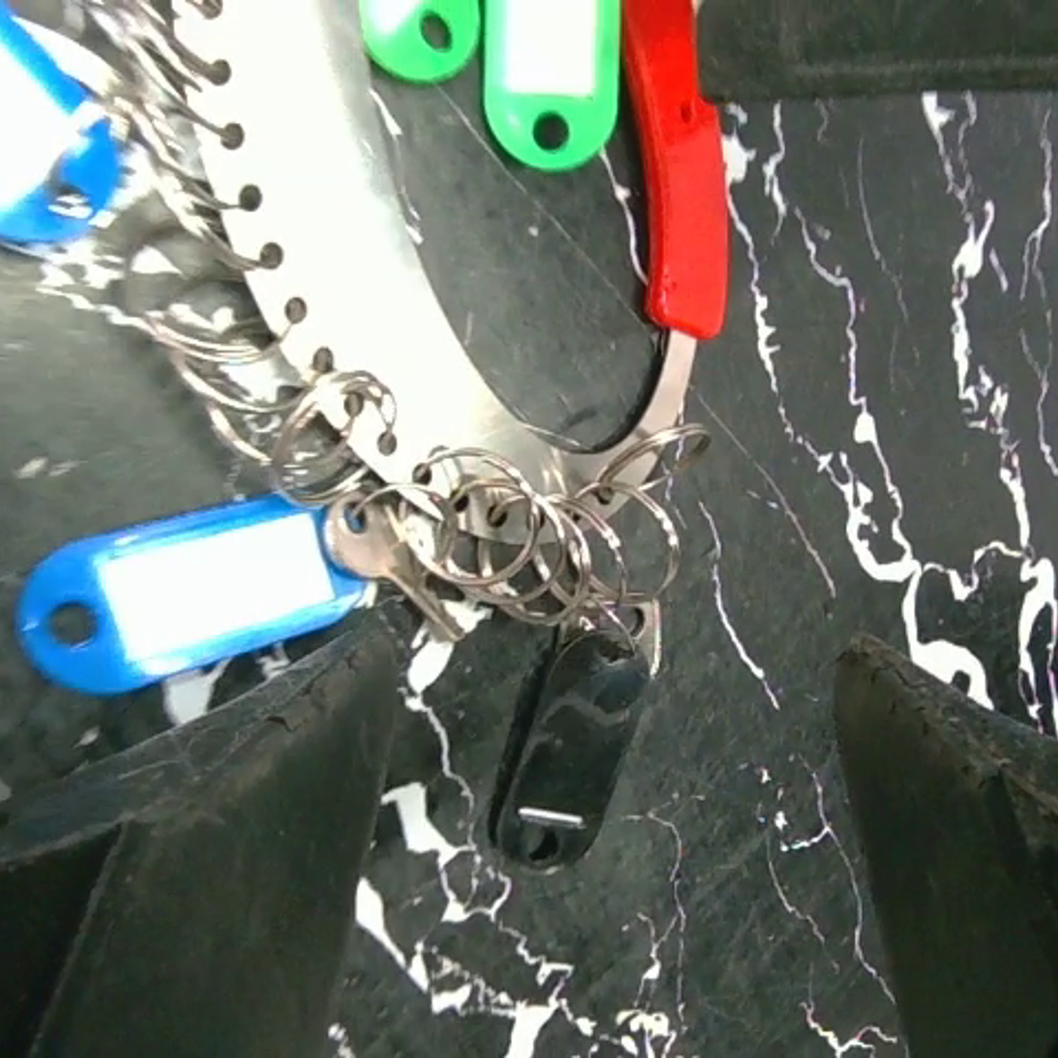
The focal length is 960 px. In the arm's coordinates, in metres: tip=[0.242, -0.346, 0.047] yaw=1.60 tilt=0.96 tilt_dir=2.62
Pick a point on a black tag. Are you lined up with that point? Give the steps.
Black tag: at (567, 743)
Spot straight below the gripper: (516, 621)
Gap right in the picture ~ 0.009 m
Gap up in the picture ~ -0.024 m
Picture right, in the arm's axes = (cos(yaw), sin(yaw)) = (cos(1.60), sin(1.60)) = (-0.029, 1.000)
Picture up, in the arm's axes = (-sin(yaw), cos(yaw)) = (-1.000, -0.029)
Move = gap right * picture right + gap up * picture up = 0.009 * (-0.029, 1.000) + (-0.024) * (-1.000, -0.029) = (0.024, 0.010) m
Target = tip + move = (0.242, -0.346) + (0.024, 0.010) = (0.266, -0.336) m
Distance to move = sqrt(0.024**2 + 0.010**2) = 0.026 m
Lined up (within 0.02 m)? 0.026 >= 0.02, so no
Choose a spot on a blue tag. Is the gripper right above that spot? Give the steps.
Blue tag: at (162, 613)
Spot straight below the gripper: (516, 621)
Gap right in the picture ~ -0.059 m
Gap up in the picture ~ 0.008 m
Picture right, in the arm's axes = (cos(yaw), sin(yaw)) = (cos(1.60), sin(1.60)) = (-0.029, 1.000)
Picture up, in the arm's axes = (-sin(yaw), cos(yaw)) = (-1.000, -0.029)
Move = gap right * picture right + gap up * picture up = -0.059 * (-0.029, 1.000) + 0.008 * (-1.000, -0.029) = (-0.006, -0.059) m
Target = tip + move = (0.242, -0.346) + (-0.006, -0.059) = (0.236, -0.405) m
Distance to move = sqrt((-0.006)**2 + (-0.059)**2) = 0.059 m
Lined up (within 0.02 m)? 0.059 >= 0.02, so no
